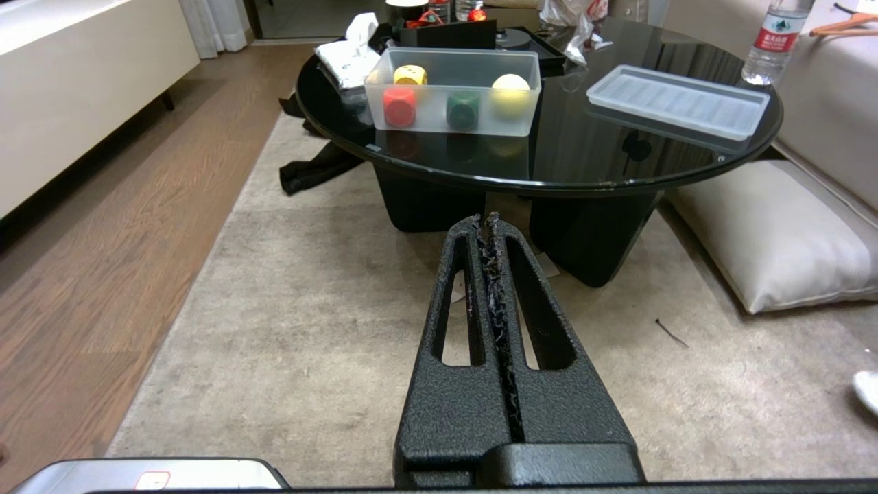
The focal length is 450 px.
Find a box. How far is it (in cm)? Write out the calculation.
Position in the image: (455, 105)
Edges: (365, 87), (538, 94)
Size in the image = √((538 − 365)² + (94 − 87)²) = 173 px
Physical size ≈ 24.8 cm
Depth = focal length × physical size / size in the image = 450 × 24.8 / 173 = 64.5 cm
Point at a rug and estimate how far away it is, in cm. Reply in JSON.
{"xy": [276, 385], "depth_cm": 82.8}
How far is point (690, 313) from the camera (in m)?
0.950
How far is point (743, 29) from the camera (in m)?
1.313
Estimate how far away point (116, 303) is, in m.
0.996
